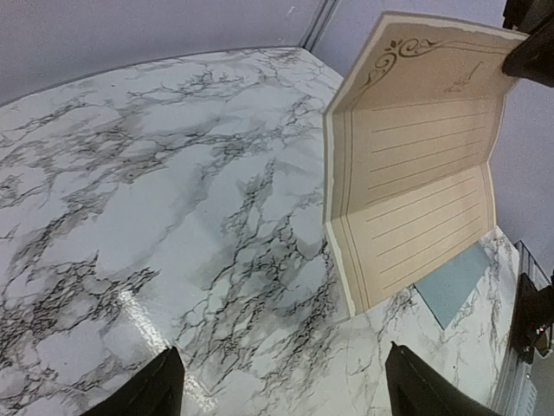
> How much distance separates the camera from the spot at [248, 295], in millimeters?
247 mm.
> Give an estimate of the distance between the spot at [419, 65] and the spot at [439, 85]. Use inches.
1.2 in.
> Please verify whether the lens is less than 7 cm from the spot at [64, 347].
No.
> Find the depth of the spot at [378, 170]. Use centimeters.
15.9 cm.
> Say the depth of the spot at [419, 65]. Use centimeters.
11.1 cm.
